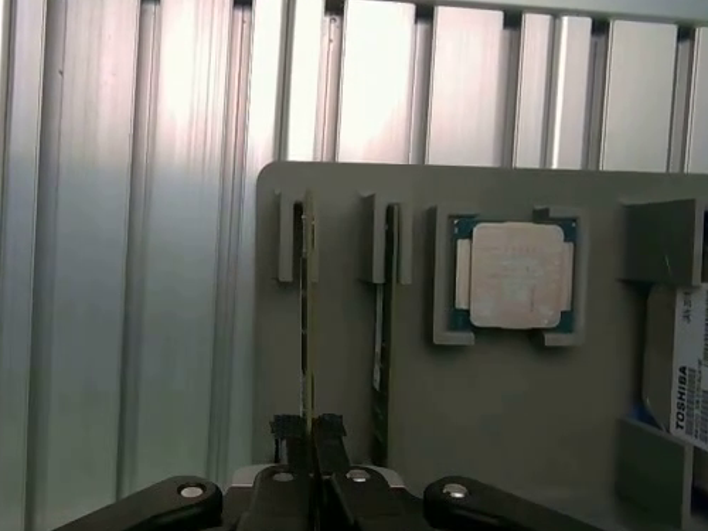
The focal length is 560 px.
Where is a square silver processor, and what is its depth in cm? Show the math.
Pixel: (516, 268)
Edges: (456, 273), (570, 277)
Apparent span = √((570 − 456)² + (277 − 273)²) = 114 px
Real span ≈ 4.8 cm
Depth = focal length × real span ÷ apparent span = 560 × 4.8 ÷ 114 = 23.6 cm
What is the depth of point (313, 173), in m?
0.24
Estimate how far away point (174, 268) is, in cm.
24.3
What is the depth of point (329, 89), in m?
0.24
